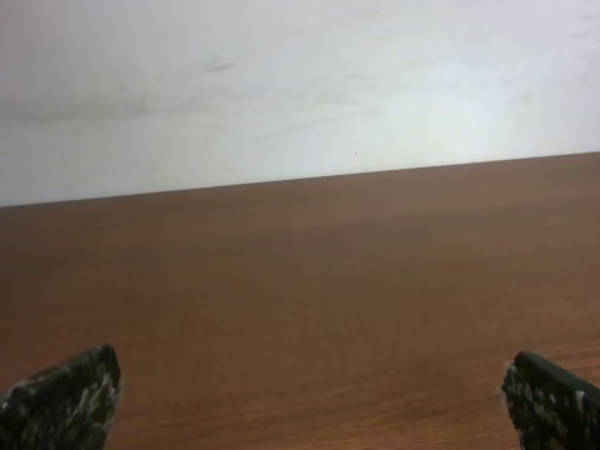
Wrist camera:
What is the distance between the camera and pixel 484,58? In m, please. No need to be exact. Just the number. 0.57
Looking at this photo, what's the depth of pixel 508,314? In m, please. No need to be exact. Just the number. 0.35
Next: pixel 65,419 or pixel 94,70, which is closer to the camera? pixel 65,419
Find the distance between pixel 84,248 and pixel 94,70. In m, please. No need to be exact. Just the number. 0.24
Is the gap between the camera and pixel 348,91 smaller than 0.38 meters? no
